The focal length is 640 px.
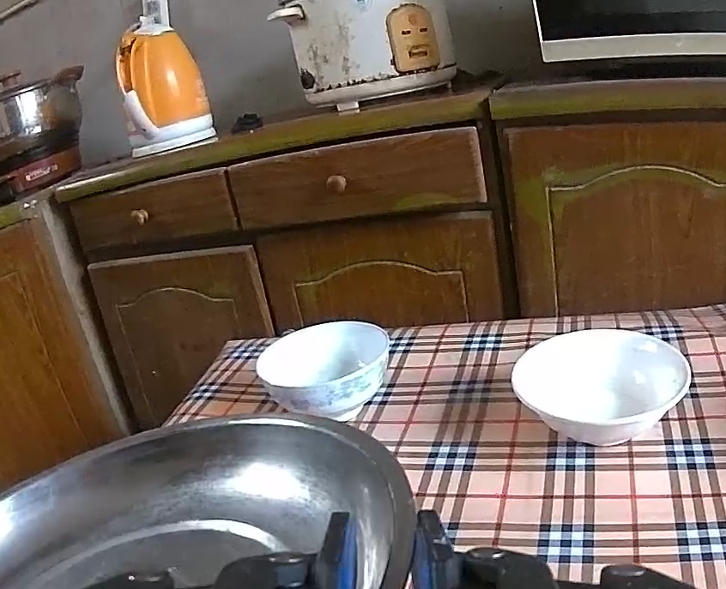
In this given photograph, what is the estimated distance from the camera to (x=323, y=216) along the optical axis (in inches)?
35.81

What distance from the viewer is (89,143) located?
153.1 cm

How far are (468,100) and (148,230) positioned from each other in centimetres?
56.4

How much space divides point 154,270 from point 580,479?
0.827 meters

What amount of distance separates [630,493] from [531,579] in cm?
41.1

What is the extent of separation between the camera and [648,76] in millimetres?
801

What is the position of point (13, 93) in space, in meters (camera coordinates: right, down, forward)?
(-0.711, -0.433, 1.131)

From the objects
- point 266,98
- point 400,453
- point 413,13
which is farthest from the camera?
point 266,98

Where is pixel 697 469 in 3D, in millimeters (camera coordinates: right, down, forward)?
(264, 131, 441)

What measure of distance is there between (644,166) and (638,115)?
67 mm

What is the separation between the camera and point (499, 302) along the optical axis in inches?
35.72

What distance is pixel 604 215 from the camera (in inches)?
31.35

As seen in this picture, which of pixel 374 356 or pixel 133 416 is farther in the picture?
pixel 133 416

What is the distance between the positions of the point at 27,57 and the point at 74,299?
905 mm

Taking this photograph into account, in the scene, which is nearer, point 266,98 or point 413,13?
point 413,13

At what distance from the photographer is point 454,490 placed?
1.590 feet

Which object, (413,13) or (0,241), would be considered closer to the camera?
(413,13)

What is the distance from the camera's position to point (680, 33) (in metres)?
0.739

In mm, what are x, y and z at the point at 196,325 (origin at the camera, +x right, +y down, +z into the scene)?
(-286, 50, 1080)

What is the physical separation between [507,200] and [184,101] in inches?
24.19

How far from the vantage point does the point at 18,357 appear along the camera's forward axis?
110.2cm

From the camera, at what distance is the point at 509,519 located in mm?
440

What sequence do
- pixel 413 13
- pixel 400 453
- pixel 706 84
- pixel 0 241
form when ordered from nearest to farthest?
pixel 400 453
pixel 706 84
pixel 413 13
pixel 0 241
